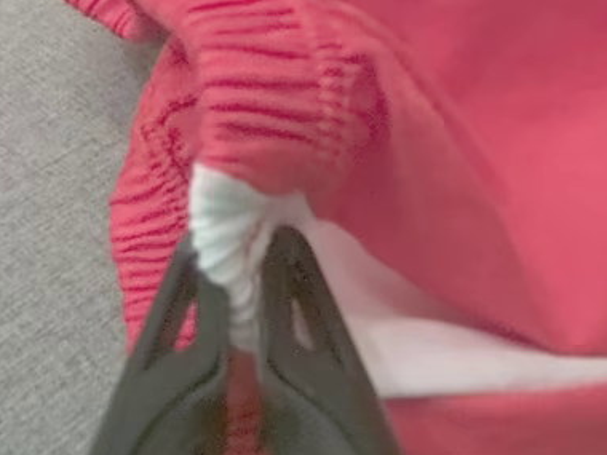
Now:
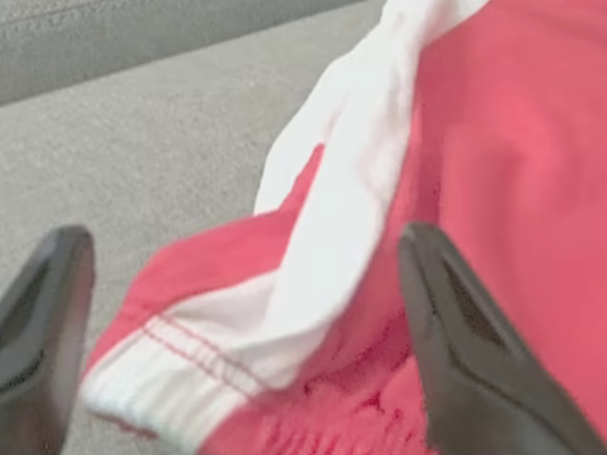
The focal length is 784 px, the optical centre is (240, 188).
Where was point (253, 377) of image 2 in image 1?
moved
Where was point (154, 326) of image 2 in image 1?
moved
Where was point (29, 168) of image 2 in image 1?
out of view
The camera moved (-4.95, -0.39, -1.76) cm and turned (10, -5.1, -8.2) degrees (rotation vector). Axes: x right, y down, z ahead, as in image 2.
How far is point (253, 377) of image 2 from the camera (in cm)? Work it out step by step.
In image 1: it moved, so can't triangulate
Depth ≈ 11.1 cm
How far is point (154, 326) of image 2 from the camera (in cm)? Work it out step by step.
In image 1: it moved, so can't triangulate
Depth ≈ 11.7 cm
